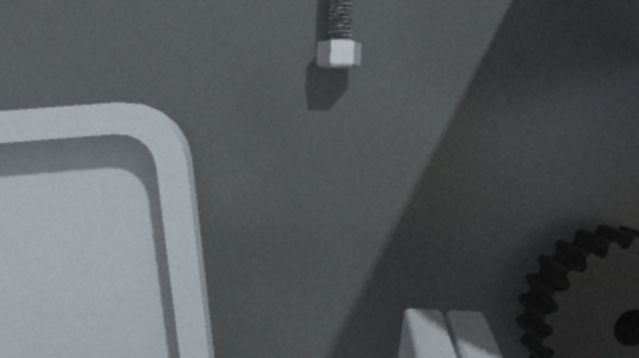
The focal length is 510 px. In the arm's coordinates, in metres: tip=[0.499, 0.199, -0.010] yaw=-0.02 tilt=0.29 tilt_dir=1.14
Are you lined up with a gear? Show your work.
Gear: at (587, 315)
Where the gripper would land: (398, 281)
Offset right in the picture ≈ 0.046 m
Offset up in the picture ≈ -0.004 m
Picture right, in the arm's axes = (cos(yaw), sin(yaw)) = (cos(-0.02), sin(-0.02)) = (1.000, -0.020)
Picture up, in the arm's axes = (-sin(yaw), cos(yaw)) = (0.020, 1.000)
Move = offset right × picture right + offset up × picture up = 0.046 × (1.000, -0.020) + (-0.004) × (0.020, 1.000) = (0.046, -0.005) m
Target = tip + move = (0.499, 0.199) + (0.046, -0.005) = (0.545, 0.194) m
Length of the move = √(0.046² + (-0.005)²) = 0.046 m
Lined up (within 0.02 m)? 0.046 ≥ 0.02, so no
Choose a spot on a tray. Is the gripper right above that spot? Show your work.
Tray: at (81, 279)
Where the gripper would land: (398, 281)
Offset right in the picture ≈ -0.083 m
Offset up in the picture ≈ 0.001 m
Picture right, in the arm's axes = (cos(yaw), sin(yaw)) = (cos(-0.02), sin(-0.02)) = (1.000, -0.020)
Picture up, in the arm's axes = (-sin(yaw), cos(yaw)) = (0.020, 1.000)
Move = offset right × picture right + offset up × picture up = -0.083 × (1.000, -0.020) + 0.001 × (0.020, 1.000) = (-0.083, 0.003) m
Target = tip + move = (0.499, 0.199) + (-0.083, 0.003) = (0.416, 0.202) m
Length of the move = √((-0.083)² + 0.003²) = 0.083 m
Lined up (within 0.02 m)? 0.083 ≥ 0.02, so no
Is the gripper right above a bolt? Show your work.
Bolt: at (341, 4)
Where the gripper would land: (398, 281)
Offset right in the picture ≈ -0.020 m
Offset up in the picture ≈ 0.071 m
Picture right, in the arm's axes = (cos(yaw), sin(yaw)) = (cos(-0.02), sin(-0.02)) = (1.000, -0.020)
Picture up, in the arm's axes = (-sin(yaw), cos(yaw)) = (0.020, 1.000)
Move = offset right × picture right + offset up × picture up = -0.020 × (1.000, -0.020) + 0.071 × (0.020, 1.000) = (-0.019, 0.071) m
Target = tip + move = (0.499, 0.199) + (-0.019, 0.071) = (0.480, 0.270) m
Length of the move = √((-0.019)² + 0.071²) = 0.073 m
Lined up (within 0.02 m)? 0.073 ≥ 0.02, so no
